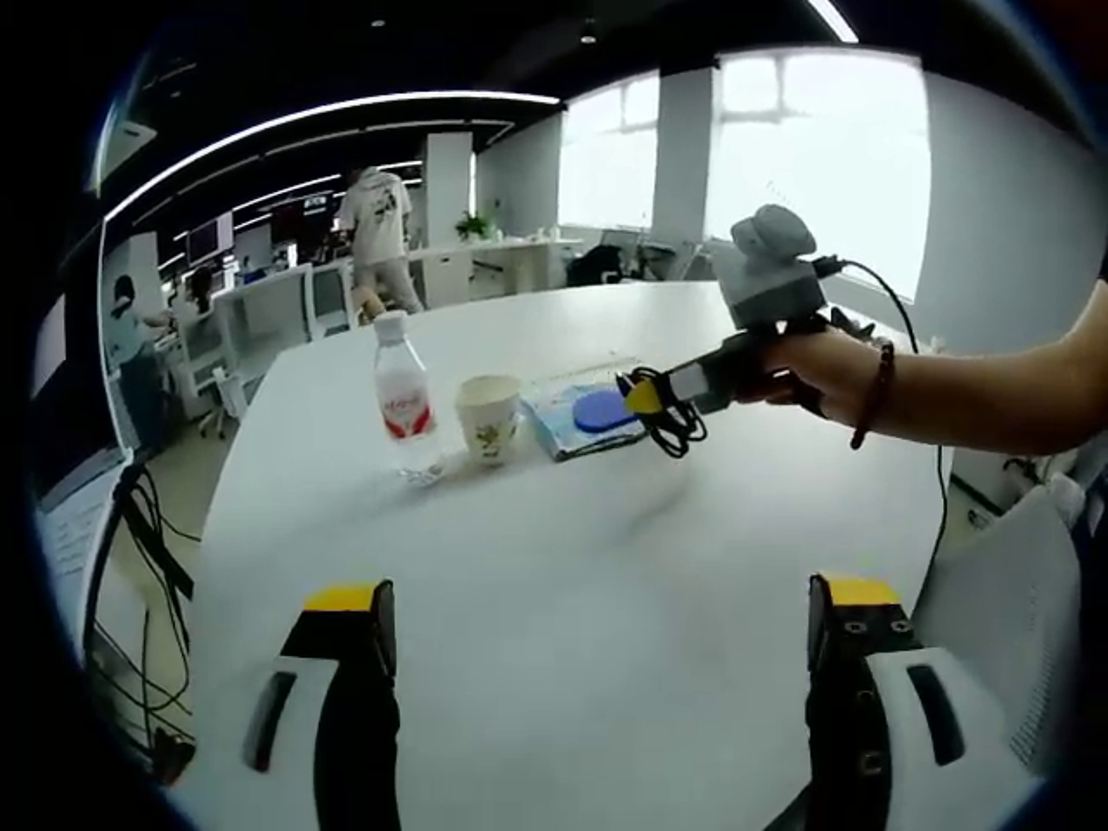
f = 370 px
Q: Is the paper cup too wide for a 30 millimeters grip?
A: yes
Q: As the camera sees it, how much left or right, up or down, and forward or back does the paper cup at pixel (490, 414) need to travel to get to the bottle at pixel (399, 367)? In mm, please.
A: left by 72, then up by 40, then back by 57
